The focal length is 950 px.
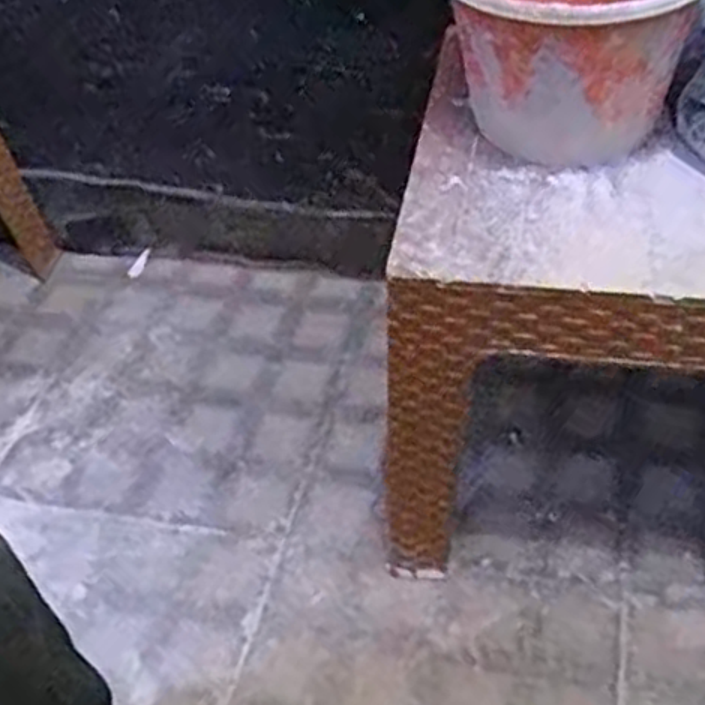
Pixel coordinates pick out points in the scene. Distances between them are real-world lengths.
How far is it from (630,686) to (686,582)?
0.141 m

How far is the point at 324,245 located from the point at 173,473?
0.407 m

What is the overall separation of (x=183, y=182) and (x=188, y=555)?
556 mm

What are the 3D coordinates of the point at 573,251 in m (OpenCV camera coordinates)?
(0.192, -0.087, 0.808)

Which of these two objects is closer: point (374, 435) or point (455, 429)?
point (455, 429)

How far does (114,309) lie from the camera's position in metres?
1.455

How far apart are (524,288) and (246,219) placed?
0.746 metres

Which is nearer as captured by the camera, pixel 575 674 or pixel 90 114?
pixel 575 674

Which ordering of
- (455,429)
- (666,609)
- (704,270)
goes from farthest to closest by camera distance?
(666,609) > (455,429) > (704,270)

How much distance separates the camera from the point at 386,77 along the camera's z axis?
1203 millimetres

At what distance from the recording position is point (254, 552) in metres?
1.175

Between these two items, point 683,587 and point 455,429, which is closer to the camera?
point 455,429

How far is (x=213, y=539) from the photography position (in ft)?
3.903

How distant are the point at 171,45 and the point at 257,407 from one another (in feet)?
1.660

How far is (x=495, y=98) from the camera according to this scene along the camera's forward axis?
2.860 feet

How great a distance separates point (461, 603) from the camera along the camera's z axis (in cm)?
108.6

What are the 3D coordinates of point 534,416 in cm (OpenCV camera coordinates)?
(24.0, 8.4, 124.4)

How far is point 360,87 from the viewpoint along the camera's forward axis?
123.7cm

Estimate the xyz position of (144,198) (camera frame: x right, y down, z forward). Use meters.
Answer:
(-0.310, -0.231, 1.440)

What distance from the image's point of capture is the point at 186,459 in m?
1.268

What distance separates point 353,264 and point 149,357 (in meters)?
0.324

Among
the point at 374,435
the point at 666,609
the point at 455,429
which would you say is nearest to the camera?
the point at 455,429

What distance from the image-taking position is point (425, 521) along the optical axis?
1.041 metres
